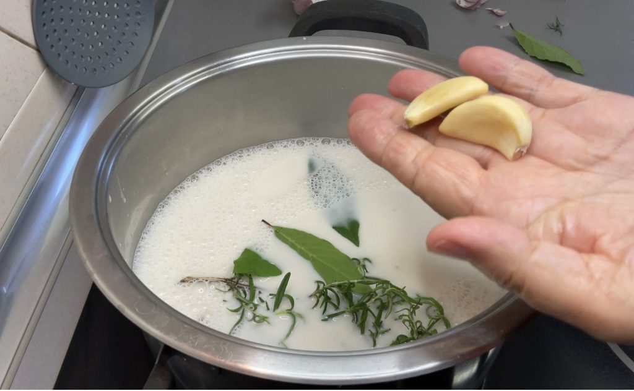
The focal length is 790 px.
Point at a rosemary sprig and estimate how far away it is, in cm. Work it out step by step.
Position in the image: (377, 307)
Opposite edges: (314, 291), (450, 324)
Size in pixels = √((450 - 314)² + (324 - 291)²) = 140 px
Physical size ≈ 6.9 cm
Depth = focal length · physical size / size in pixels = 790 · 6.9 / 140 = 38.9 cm
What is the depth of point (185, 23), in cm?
57.0
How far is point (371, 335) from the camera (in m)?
0.386
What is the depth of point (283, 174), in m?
0.496
